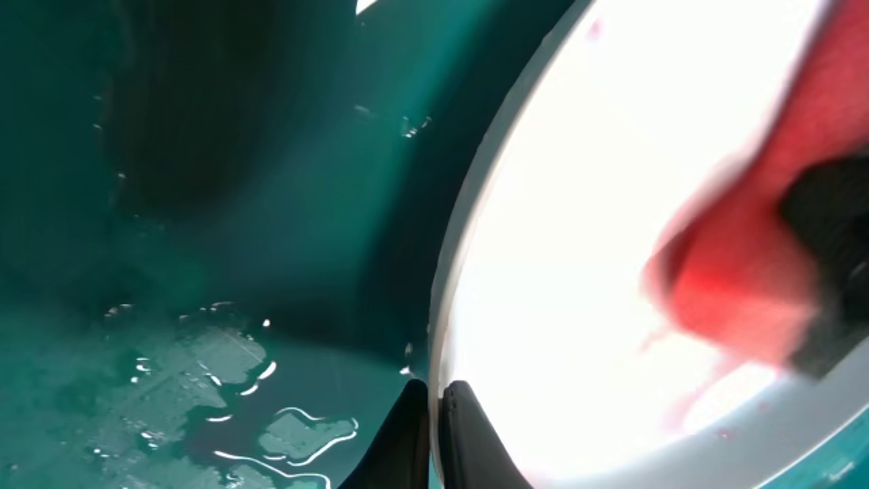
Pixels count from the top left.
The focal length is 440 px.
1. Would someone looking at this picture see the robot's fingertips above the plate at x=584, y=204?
No
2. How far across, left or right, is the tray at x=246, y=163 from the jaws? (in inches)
1.2 in left
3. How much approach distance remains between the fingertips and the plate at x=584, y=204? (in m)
Around 0.017 m
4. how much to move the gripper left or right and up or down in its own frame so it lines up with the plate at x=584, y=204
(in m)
0.032 m right / 0.039 m up
